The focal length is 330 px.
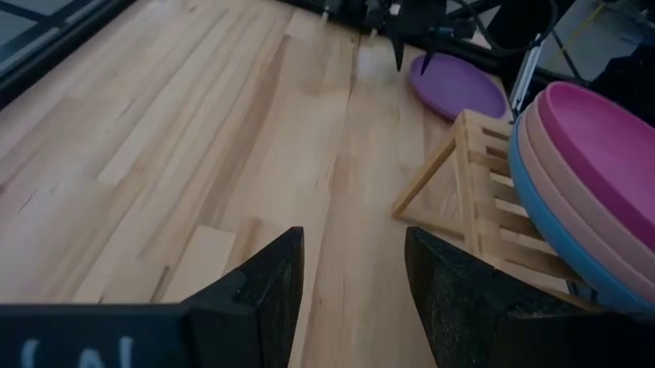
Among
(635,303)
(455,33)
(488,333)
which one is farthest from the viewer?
(455,33)

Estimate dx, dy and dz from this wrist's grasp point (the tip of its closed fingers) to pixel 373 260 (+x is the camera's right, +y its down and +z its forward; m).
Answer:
(0.040, 0.065, 0.273)

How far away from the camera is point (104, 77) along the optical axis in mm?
438

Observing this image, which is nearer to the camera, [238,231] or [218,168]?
[238,231]

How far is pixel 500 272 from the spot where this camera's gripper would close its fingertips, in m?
0.05

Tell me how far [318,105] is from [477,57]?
444mm

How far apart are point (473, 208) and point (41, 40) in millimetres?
547

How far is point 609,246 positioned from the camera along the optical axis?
17.5 centimetres

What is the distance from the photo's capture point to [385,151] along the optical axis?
49.6 centimetres

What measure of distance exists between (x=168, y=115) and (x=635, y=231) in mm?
463

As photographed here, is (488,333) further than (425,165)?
No

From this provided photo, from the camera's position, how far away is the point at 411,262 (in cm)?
9.9

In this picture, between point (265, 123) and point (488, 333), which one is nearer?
point (488, 333)

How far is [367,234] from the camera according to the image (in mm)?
402

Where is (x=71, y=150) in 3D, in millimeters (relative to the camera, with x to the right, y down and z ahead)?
(-286, -40, 363)

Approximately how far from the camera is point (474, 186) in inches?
9.83

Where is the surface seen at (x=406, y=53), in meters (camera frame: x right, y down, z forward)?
(0.162, -0.279, 0.690)

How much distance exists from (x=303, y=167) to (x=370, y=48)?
0.36 metres

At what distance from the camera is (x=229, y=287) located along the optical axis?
66mm

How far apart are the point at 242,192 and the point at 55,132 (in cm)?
21.9

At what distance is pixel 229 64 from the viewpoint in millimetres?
520

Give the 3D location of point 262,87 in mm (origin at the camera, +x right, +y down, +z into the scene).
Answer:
(-103, -154, 509)

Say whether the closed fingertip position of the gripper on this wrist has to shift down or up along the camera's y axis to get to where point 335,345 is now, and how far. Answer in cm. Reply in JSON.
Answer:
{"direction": "down", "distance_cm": 13.3}

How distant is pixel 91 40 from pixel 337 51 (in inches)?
15.40

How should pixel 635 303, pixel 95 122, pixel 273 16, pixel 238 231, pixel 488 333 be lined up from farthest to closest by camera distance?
pixel 273 16 > pixel 95 122 > pixel 238 231 > pixel 635 303 > pixel 488 333

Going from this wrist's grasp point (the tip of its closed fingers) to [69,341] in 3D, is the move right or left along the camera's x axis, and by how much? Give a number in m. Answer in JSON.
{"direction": "left", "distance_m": 0.038}

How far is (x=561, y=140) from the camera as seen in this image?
19.2cm
